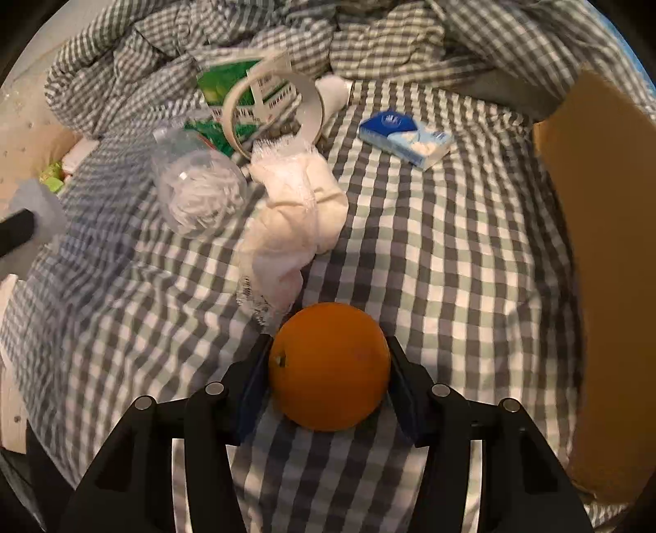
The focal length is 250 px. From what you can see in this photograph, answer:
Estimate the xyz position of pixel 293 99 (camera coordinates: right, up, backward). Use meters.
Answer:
(-0.046, 0.229, -0.272)

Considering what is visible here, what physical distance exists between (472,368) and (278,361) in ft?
0.345

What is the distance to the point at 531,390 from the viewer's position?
0.099 metres

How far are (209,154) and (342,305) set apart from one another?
0.466 ft

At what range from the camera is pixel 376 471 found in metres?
0.094

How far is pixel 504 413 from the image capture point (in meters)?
0.058

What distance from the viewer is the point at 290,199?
0.387ft

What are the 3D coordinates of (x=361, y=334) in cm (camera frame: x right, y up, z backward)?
(1.3, -2.3, -9.6)

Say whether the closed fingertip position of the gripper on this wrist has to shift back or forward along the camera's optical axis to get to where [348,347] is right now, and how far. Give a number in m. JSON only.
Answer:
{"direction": "back", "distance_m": 0.038}

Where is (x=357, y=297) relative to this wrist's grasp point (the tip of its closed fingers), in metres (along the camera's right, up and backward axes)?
(0.016, 0.024, -0.015)

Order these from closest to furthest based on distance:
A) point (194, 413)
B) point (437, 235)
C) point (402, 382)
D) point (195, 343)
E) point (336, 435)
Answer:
point (194, 413)
point (402, 382)
point (336, 435)
point (195, 343)
point (437, 235)

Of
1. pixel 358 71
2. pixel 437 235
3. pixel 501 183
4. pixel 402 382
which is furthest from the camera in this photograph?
pixel 358 71

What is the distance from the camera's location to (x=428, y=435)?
6.1 cm

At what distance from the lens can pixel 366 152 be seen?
0.682 feet

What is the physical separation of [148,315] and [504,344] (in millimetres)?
232

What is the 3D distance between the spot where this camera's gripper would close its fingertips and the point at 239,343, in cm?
5.0

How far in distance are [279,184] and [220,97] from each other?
225 millimetres

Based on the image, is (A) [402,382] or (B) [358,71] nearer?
(A) [402,382]

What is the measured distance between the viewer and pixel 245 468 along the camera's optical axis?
9.8 centimetres

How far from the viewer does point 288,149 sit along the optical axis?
5.27 inches

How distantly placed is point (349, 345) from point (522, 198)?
208 mm

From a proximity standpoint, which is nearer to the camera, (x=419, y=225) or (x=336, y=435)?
(x=336, y=435)

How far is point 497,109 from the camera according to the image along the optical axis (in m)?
0.226

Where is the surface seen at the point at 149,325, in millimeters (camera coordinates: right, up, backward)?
(-122, -35, -140)

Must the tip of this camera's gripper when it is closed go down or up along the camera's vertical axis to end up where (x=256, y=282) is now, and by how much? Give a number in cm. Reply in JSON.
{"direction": "up", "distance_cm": 3.3}

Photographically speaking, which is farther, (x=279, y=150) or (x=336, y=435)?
(x=279, y=150)

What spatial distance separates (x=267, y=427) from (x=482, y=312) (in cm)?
13.9
